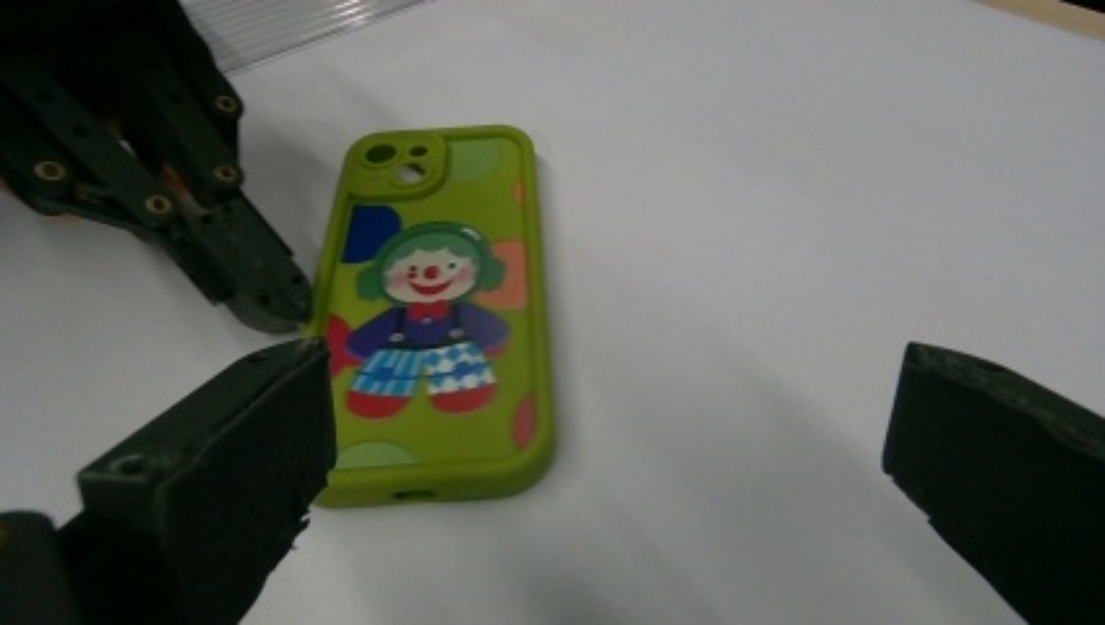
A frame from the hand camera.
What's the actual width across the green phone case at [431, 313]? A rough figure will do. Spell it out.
seven centimetres

